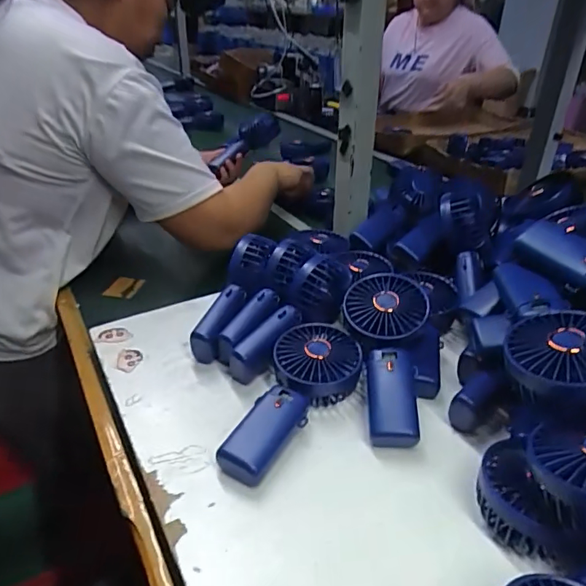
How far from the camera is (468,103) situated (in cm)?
174.5

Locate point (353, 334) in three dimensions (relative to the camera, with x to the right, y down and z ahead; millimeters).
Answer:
(61, 42, 498)

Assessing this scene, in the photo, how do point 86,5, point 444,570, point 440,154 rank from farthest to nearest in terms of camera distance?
point 440,154
point 86,5
point 444,570

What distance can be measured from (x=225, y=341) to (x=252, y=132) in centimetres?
65.9

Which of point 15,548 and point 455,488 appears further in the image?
point 15,548

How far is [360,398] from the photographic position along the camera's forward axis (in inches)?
19.18

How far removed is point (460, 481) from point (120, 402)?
31.8 cm

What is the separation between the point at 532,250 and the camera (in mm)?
467

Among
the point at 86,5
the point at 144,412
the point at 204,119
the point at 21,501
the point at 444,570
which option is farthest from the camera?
the point at 204,119

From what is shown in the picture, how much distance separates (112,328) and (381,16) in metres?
0.492

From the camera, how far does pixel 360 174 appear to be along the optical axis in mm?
692

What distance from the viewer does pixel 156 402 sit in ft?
1.585

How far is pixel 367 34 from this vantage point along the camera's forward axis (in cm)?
60.5

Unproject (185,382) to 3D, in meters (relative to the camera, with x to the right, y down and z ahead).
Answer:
(-0.110, 0.093, 0.505)

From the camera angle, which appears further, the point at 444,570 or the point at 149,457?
the point at 149,457

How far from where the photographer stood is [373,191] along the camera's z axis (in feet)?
3.323

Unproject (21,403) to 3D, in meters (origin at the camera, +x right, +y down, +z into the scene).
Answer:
(-0.495, 0.201, 0.894)

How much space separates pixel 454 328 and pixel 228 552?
373mm

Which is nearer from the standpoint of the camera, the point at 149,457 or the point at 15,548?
the point at 149,457

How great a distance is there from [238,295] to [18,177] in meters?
0.328

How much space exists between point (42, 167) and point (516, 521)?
63.6cm

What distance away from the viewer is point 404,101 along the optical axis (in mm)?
2028

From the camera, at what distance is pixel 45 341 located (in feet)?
2.336
